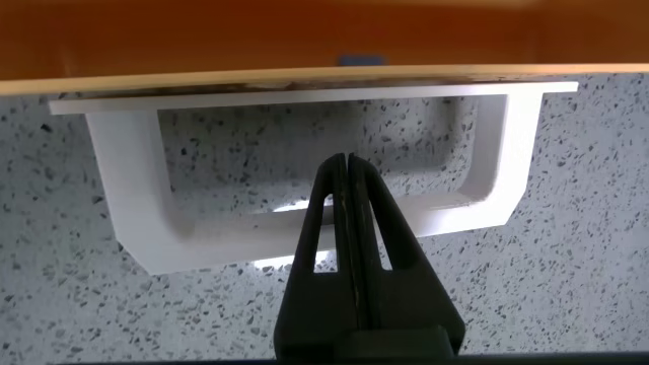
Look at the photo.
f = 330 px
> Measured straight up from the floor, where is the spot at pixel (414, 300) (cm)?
8.9
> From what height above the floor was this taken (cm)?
14.1
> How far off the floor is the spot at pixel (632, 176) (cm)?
0.0
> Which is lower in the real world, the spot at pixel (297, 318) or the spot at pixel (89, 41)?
spot at pixel (89, 41)
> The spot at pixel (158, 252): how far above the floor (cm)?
3.4
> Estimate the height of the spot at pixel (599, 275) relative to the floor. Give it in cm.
0.0
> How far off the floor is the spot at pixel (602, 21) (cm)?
5.0
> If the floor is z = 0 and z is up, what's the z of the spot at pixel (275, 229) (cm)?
3.5
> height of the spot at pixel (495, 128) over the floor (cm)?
4.0
